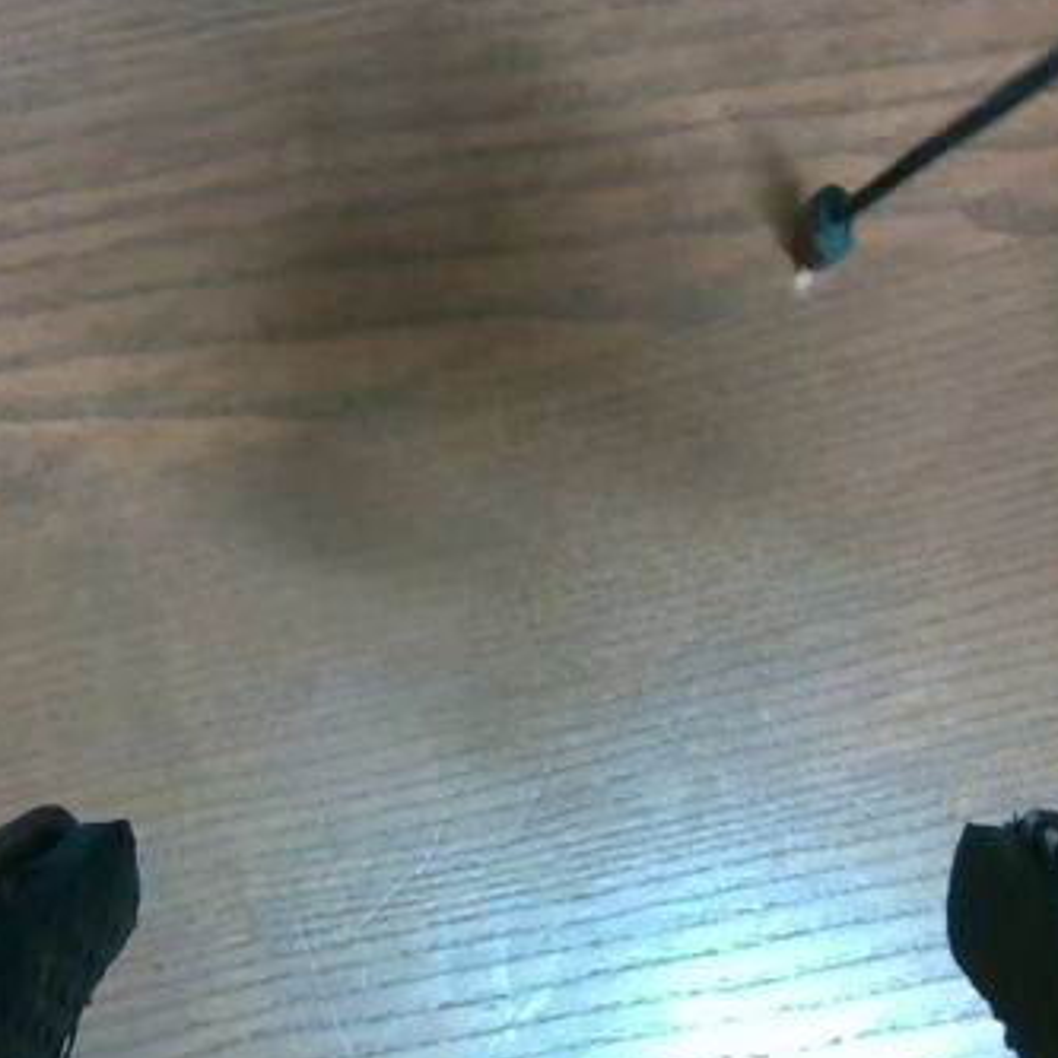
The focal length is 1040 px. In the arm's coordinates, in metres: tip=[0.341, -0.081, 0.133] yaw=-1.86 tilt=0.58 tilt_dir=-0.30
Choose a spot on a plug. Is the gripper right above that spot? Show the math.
Plug: pixel (824, 233)
Spot straight below the gripper: (537, 727)
Gap right in the image ≈ 0.067 m
Gap up in the image ≈ 0.117 m
Image right, in the arm's axes = (cos(yaw), sin(yaw)) = (cos(-1.86), sin(-1.86)) = (-0.285, -0.958)
Image up, in the arm's axes = (-sin(yaw), cos(yaw)) = (0.958, -0.285)
Move = gap right × image right + gap up × image up = 0.067 × (-0.285, -0.958) + 0.117 × (0.958, -0.285) = (0.093, -0.098) m
New position = tip + move = (0.341, -0.081) + (0.093, -0.098) = (0.434, -0.179) m
Distance to move = √(0.093² + (-0.098)²) = 0.135 m
Lined up (within 0.02 m)? 0.135 ≥ 0.02, so no
